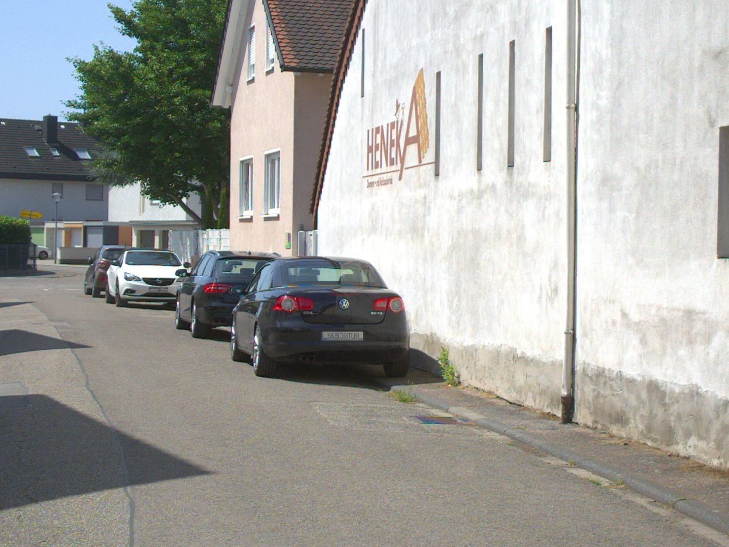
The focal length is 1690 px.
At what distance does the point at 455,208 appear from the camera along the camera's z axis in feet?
64.4

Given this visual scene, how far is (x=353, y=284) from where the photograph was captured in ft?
63.1

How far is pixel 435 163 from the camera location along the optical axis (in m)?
20.6

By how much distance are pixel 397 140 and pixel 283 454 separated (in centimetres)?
1160

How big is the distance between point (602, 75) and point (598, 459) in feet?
11.6

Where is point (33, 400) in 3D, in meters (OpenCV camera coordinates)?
(-3.17, 1.20, 16.12)

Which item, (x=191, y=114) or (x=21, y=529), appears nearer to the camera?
(x=21, y=529)

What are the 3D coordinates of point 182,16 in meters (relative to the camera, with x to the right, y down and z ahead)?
(-5.52, -7.75, 50.97)

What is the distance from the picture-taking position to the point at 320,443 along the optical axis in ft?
42.1

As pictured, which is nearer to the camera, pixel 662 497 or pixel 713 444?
pixel 662 497

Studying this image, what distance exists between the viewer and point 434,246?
812 inches

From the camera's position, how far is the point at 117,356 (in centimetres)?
2199

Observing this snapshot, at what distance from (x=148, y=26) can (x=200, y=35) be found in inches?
62.2

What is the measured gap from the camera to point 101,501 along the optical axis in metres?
9.84

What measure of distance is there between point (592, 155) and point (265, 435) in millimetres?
3803

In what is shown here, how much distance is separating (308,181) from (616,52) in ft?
66.6

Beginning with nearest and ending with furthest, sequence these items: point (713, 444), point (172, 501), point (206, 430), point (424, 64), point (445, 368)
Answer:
1. point (172, 501)
2. point (713, 444)
3. point (206, 430)
4. point (445, 368)
5. point (424, 64)

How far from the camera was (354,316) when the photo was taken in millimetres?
18929

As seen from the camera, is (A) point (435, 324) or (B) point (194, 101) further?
(B) point (194, 101)

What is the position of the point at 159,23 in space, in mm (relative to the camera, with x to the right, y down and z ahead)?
(-6175, -7472, 50660)

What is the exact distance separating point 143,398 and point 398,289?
3.99 m

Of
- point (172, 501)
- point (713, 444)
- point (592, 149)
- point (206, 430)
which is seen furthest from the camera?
point (592, 149)

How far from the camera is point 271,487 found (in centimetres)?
1034
